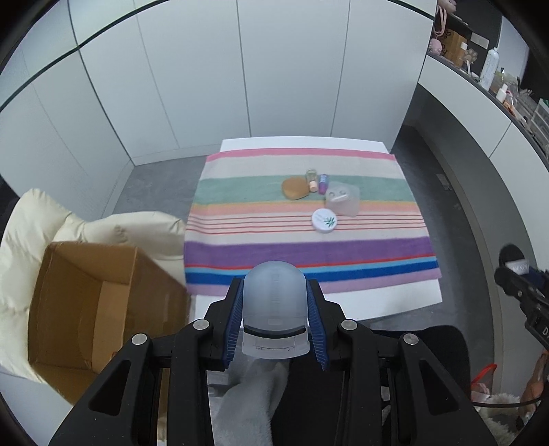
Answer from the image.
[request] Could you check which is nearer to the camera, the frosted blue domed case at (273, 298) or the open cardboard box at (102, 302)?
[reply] frosted blue domed case
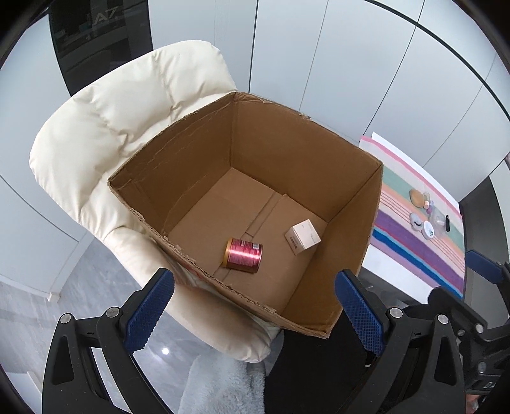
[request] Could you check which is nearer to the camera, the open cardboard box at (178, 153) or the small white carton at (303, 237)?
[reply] open cardboard box
